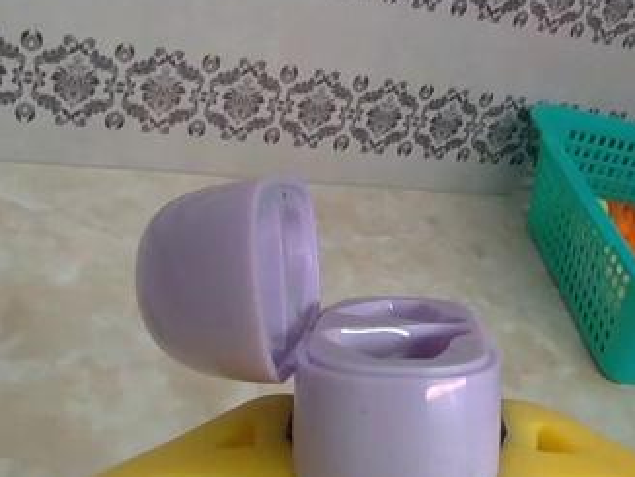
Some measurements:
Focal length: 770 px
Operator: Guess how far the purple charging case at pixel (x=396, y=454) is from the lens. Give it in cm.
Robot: 7.2 centimeters
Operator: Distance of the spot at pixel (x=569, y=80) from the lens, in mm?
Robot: 656 millimeters
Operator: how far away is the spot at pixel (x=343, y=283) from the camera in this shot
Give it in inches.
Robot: 22.0 inches
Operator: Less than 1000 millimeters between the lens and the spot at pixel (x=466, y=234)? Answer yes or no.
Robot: yes
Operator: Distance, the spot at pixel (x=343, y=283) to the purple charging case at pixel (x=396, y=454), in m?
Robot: 0.487 meters
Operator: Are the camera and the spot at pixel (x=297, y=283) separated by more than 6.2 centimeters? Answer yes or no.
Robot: yes
